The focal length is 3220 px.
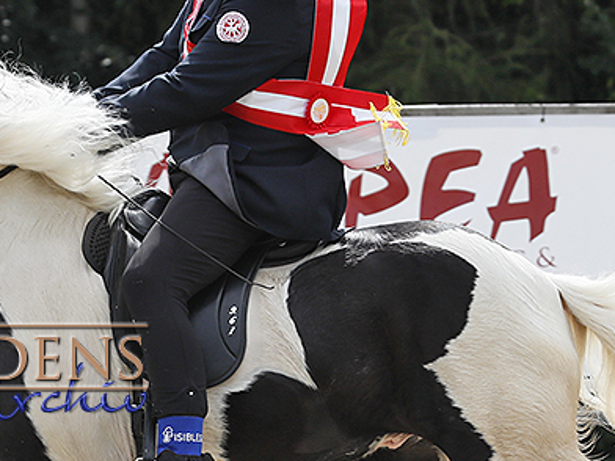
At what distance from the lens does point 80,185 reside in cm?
996

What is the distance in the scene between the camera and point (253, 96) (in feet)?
31.7

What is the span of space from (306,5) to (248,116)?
0.39 meters

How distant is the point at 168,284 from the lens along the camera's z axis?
30.4 feet

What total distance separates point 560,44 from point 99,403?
20.7 meters

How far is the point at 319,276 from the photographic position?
9571mm

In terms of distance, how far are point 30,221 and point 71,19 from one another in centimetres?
2097

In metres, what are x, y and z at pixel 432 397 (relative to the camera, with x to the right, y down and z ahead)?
(0.37, 0.49, 9.54)

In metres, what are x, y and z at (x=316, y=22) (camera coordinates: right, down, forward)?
(0.03, -0.62, 9.63)

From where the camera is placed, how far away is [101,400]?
31.8 feet

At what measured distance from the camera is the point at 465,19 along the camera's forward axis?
2916 cm

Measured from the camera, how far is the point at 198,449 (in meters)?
9.23

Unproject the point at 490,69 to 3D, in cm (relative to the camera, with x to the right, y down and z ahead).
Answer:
(157, -138, 2777)

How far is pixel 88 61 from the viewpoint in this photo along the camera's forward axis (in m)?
29.8

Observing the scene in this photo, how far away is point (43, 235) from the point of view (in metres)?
9.90

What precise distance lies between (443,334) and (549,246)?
8.05 metres

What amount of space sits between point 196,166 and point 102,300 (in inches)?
20.0

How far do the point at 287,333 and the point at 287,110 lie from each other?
0.69 metres
